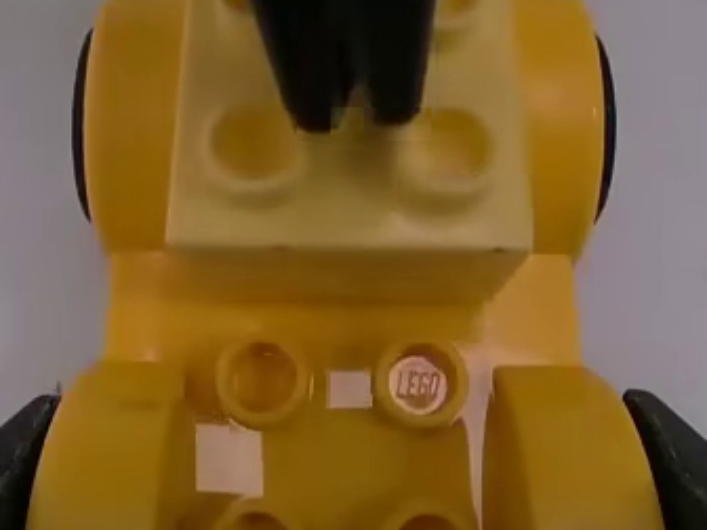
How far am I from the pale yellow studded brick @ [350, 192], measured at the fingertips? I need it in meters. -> 0.036
